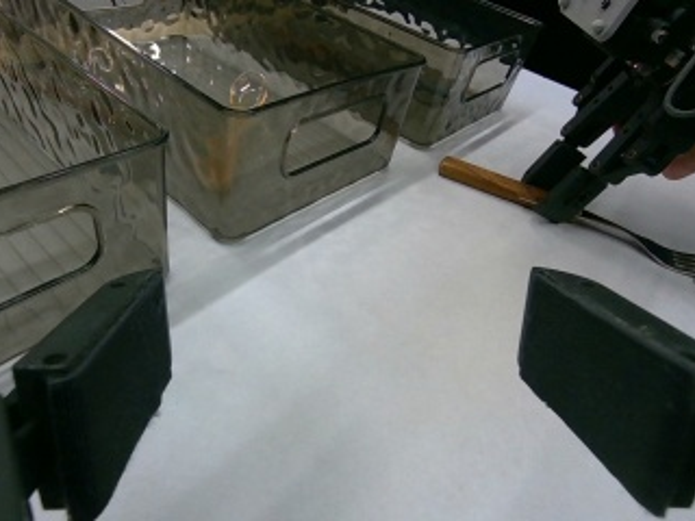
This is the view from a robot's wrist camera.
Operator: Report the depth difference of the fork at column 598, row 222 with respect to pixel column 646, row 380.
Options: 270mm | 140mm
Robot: 270mm
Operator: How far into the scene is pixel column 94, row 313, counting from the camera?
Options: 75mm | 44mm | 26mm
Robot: 75mm
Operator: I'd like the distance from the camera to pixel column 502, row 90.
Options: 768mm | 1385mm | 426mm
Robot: 426mm
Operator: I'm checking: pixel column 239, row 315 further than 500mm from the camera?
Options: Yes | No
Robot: No
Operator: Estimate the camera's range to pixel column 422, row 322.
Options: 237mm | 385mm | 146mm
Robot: 237mm
